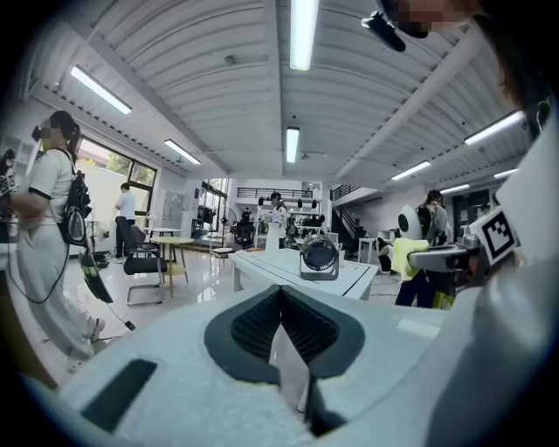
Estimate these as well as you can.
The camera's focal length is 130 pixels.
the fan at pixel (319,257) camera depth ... 0.53 m
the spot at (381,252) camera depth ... 2.59 m
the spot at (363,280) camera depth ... 0.49 m
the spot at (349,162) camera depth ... 3.23 m
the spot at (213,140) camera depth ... 2.61 m
